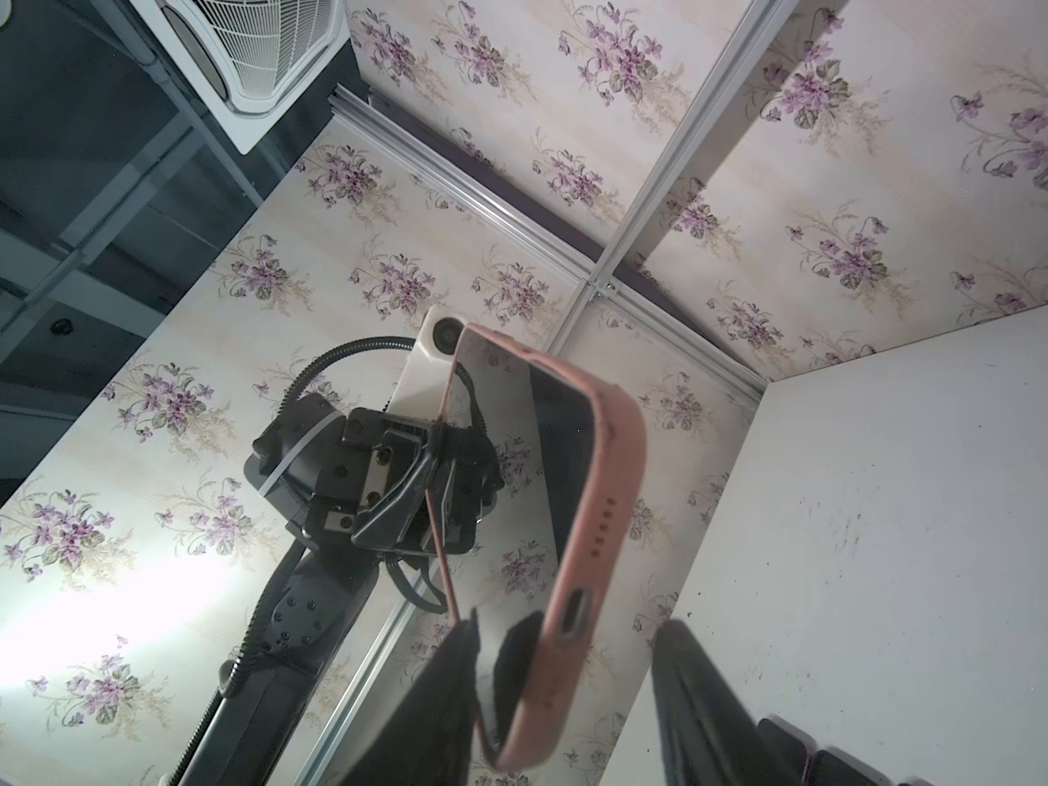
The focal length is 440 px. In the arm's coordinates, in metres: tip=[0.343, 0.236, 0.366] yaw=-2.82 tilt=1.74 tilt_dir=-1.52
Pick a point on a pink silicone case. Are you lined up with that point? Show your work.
Pink silicone case: pixel (602, 517)
Where the gripper would land, going straight down: (556, 640)
Gap right in the picture ≈ 0.031 m
Gap up in the picture ≈ -0.011 m, after correcting for the viewing angle (in raw pixels, the point is above the landing spot)
Picture right, in the arm's axes = (cos(yaw), sin(yaw)) = (cos(-2.82), sin(-2.82)) = (-0.949, -0.316)
Picture up, in the arm's axes = (-sin(yaw), cos(yaw)) = (0.316, -0.949)
Move = gap right * picture right + gap up * picture up = 0.031 * (-0.949, -0.316) + (-0.011) * (0.316, -0.949) = (-0.033, 0.001) m
Target = tip + move = (0.343, 0.236) + (-0.033, 0.001) = (0.310, 0.237) m
Length of the move = sqrt((-0.033)^2 + 0.001^2) = 0.033 m
Lined up (within 0.02 m)? 0.033 >= 0.02, so no
